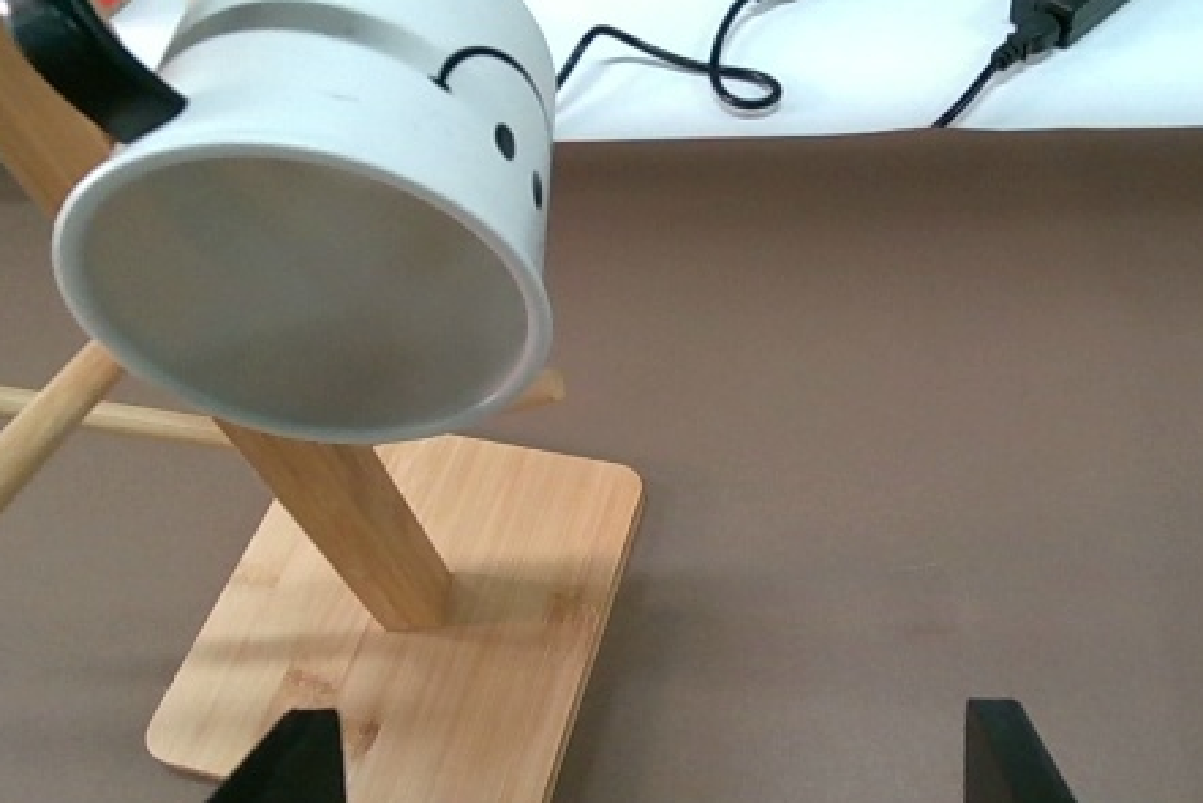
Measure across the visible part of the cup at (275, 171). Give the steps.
Real size ≈ 8.7 cm
Endpoints: (94, 170), (548, 175)
Size in pixels = √((548 − 94)² + (175 − 170)²) = 454 px
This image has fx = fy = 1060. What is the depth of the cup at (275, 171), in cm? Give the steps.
Distance from the camera = focal length × real size ÷ size in pixels = 1060 × 8.7 ÷ 454 = 20.3 cm
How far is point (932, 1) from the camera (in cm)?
69.6
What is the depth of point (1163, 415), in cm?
47.9
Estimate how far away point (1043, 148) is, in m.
0.589
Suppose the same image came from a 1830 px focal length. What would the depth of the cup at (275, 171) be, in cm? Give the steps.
Distance from the camera = focal length × real size ÷ size in pixels = 1830 × 8.7 ÷ 454 = 35.1 cm
